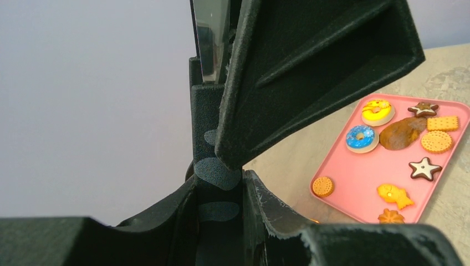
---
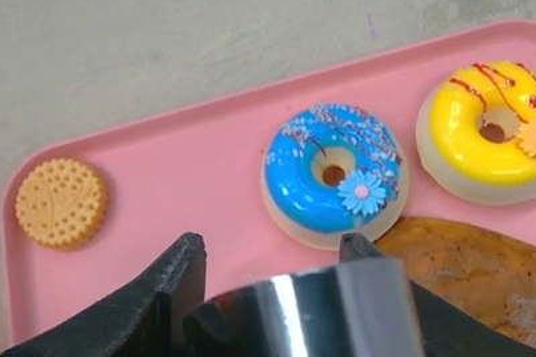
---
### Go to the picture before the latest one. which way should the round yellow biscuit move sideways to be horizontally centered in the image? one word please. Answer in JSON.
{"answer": "left"}

